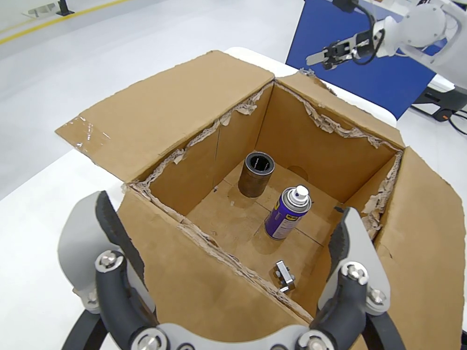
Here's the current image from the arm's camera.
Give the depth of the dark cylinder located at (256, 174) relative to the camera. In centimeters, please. roughly 36.0 cm
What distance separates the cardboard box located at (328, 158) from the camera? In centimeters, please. roughly 39.9 cm
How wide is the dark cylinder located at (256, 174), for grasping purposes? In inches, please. roughly 1.9 in
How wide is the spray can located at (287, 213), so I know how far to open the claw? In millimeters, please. roughly 40 mm
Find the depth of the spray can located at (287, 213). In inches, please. roughly 12.4 in
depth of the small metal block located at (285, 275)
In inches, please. roughly 12.8 in
